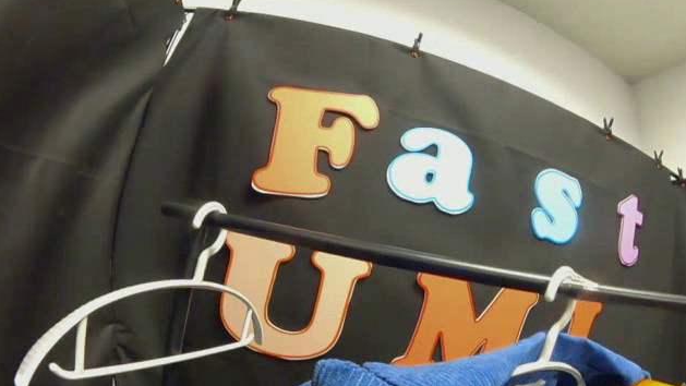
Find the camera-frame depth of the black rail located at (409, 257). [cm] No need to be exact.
28 cm
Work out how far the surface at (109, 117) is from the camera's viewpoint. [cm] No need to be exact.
68 cm
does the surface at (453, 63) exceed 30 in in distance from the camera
Yes
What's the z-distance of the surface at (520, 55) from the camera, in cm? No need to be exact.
113 cm
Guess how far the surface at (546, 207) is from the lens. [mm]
889 mm
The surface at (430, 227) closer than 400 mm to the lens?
No
